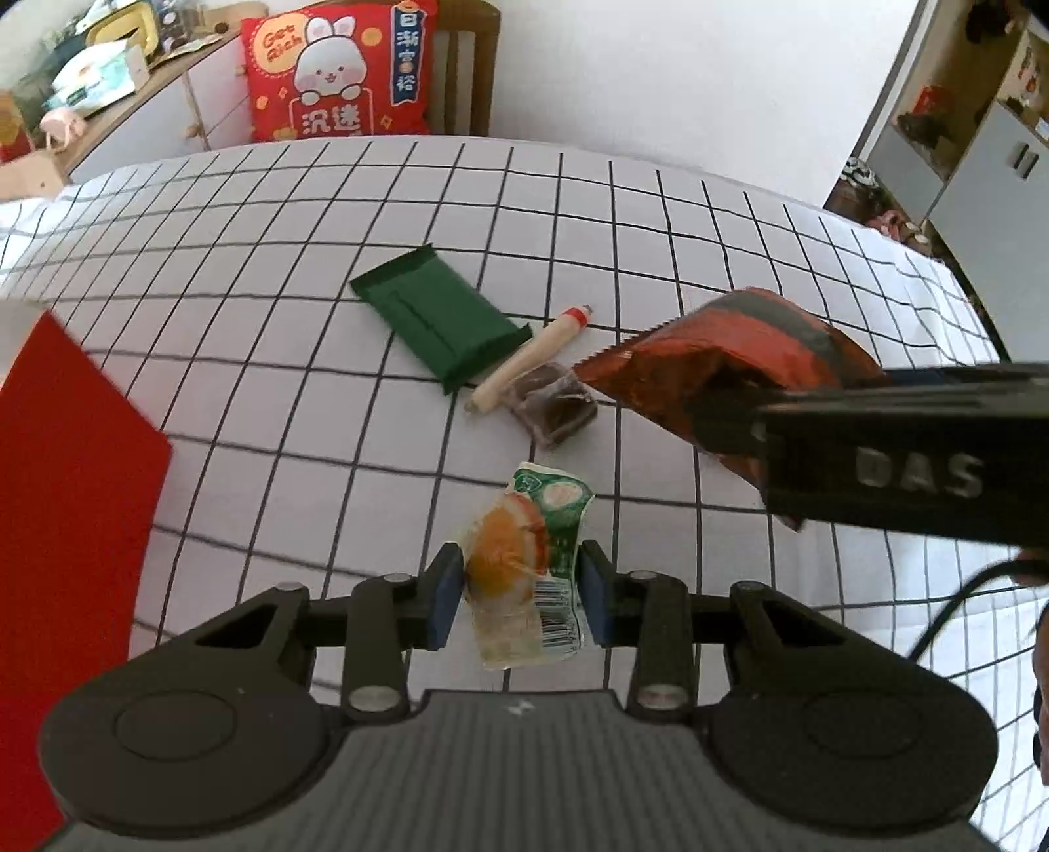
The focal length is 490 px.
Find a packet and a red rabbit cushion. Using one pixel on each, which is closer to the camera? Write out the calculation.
Packet: pixel (518, 548), depth ≈ 13.5 cm
Red rabbit cushion: pixel (326, 69), depth ≈ 60.5 cm
Comparison: 13.5 < 60.5
Closer to the camera: packet
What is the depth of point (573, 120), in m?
0.852
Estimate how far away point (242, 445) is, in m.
0.203
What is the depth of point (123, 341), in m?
0.227
